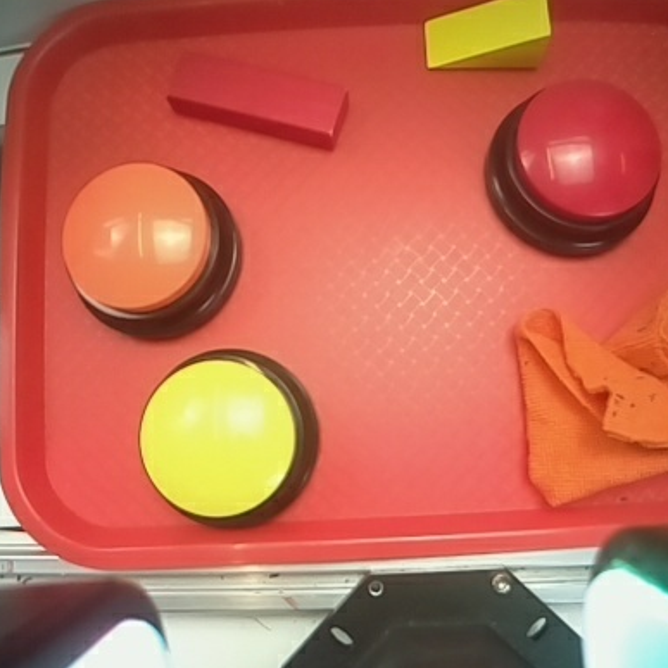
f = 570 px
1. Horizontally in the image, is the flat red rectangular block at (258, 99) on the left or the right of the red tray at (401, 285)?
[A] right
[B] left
B
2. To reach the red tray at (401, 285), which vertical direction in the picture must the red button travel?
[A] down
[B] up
A
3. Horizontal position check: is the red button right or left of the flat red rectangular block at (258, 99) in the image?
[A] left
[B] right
B
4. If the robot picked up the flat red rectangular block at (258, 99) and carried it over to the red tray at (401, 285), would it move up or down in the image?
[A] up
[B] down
B
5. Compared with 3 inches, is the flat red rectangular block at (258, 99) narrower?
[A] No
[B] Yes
B
